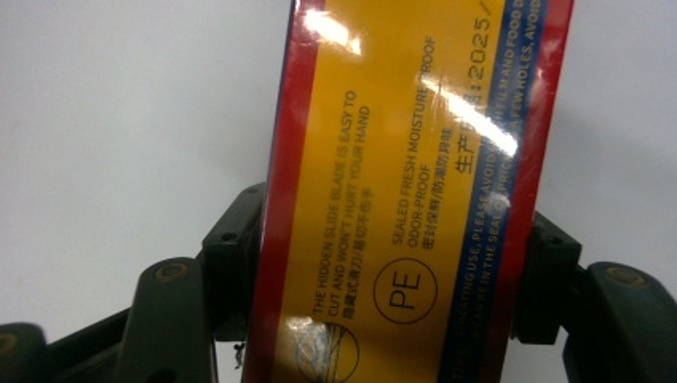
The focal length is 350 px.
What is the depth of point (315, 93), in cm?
6.2
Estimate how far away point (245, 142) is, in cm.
12.6
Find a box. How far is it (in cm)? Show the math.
Location: (399, 160)
Opposite edges: (270, 174), (534, 207)
Apparent span = √((534 - 270)² + (207 - 174)²) = 266 px
Real span ≈ 4.9 cm
Depth = focal length × real span / apparent span = 350 × 4.9 / 266 = 6.4 cm
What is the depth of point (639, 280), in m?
0.061
